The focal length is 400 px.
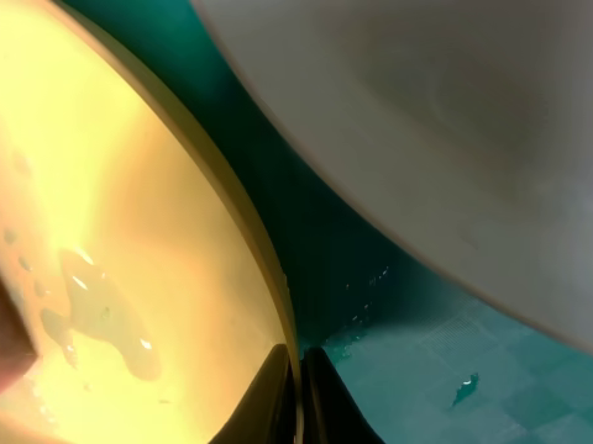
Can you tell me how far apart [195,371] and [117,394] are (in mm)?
36

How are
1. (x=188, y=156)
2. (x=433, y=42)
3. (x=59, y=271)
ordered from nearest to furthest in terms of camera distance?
(x=433, y=42), (x=188, y=156), (x=59, y=271)

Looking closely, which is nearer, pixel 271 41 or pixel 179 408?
pixel 271 41

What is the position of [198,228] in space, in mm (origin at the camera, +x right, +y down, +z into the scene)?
(-24, 2, 97)

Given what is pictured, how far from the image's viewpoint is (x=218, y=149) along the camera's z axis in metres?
0.092

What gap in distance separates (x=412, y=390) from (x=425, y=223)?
0.049 meters

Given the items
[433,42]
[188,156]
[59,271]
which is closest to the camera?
[433,42]

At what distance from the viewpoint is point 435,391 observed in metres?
0.102

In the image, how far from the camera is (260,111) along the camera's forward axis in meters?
0.084

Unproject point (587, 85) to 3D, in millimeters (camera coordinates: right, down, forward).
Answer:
(48, -23, 65)

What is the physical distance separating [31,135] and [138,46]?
3.8cm

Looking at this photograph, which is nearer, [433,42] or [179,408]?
[433,42]

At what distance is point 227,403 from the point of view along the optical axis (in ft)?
0.385

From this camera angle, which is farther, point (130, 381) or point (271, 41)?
point (130, 381)

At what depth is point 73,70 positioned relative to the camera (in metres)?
0.089

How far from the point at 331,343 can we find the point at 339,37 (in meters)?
0.073

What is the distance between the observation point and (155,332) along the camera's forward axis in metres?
0.116

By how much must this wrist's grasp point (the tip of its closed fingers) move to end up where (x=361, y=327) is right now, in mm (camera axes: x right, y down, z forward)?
(16, -8, 6)

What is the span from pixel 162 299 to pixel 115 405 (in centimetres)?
5.3

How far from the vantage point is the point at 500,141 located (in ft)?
0.235

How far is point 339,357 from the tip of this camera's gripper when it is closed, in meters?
0.016

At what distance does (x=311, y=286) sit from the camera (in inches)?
3.93

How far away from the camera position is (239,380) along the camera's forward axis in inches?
4.42

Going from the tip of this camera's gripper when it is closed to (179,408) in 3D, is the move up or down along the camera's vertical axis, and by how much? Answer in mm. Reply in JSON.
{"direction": "down", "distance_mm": 24}

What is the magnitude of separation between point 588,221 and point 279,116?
0.060 meters

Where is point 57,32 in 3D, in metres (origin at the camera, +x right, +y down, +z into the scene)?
(-0.051, -0.041, 0.085)

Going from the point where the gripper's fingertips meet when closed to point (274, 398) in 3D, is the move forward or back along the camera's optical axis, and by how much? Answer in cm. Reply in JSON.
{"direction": "back", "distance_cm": 2.8}
